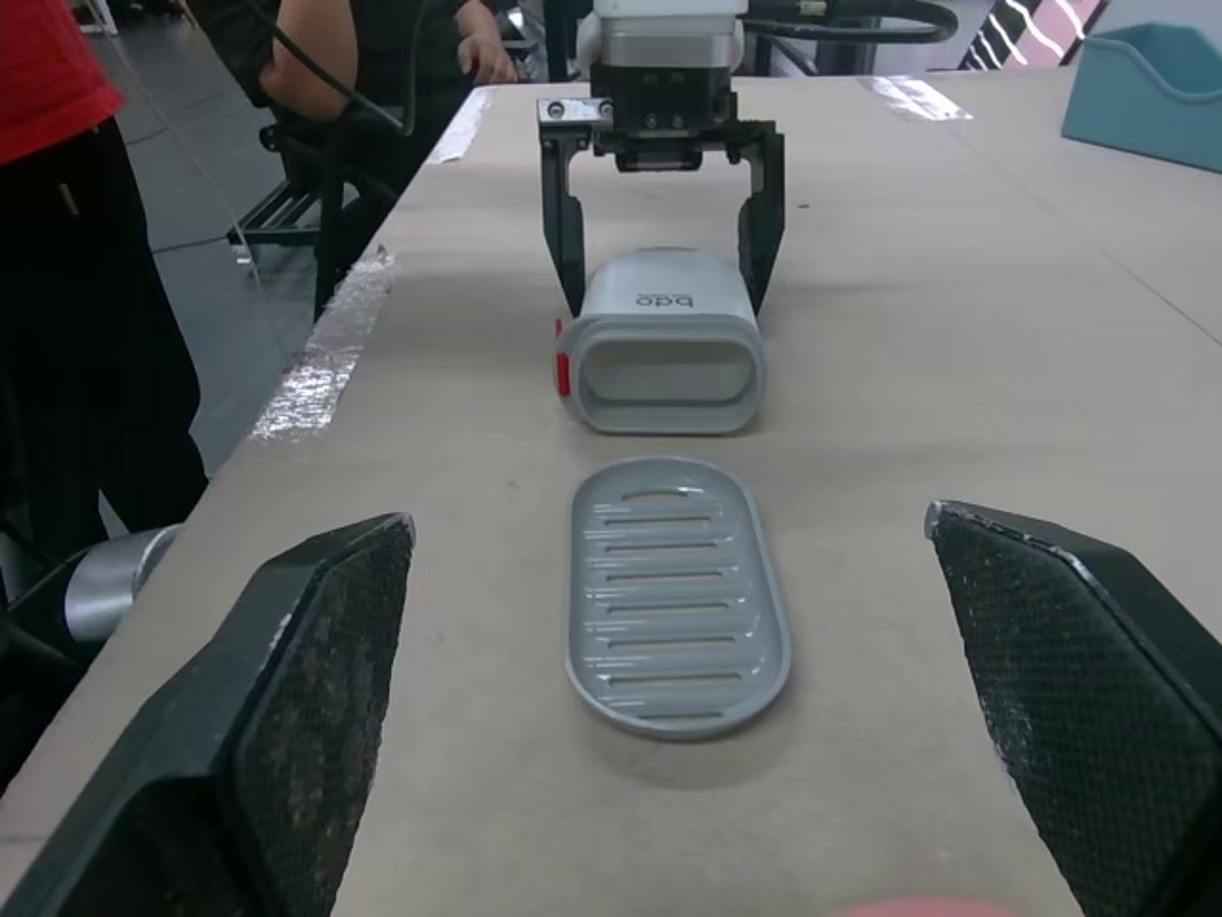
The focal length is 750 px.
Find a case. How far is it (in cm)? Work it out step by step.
Position in the image: (665, 342)
Edge pixels: (556, 341), (760, 341)
Size in pixels = 760 - 556 = 204 px
True size: about 6.6 cm
Depth = focal length * true size / size in pixels = 750 * 6.6 / 204 = 24.3 cm
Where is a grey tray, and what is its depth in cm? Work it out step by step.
Position in the image: (673, 597)
Edge pixels: (568, 598), (779, 598)
Size in pixels = 779 - 568 = 211 px
True size: about 5.6 cm
Depth = focal length * true size / size in pixels = 750 * 5.6 / 211 = 19.9 cm
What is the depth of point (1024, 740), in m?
0.079
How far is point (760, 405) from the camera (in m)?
0.275
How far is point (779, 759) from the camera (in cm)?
16.3
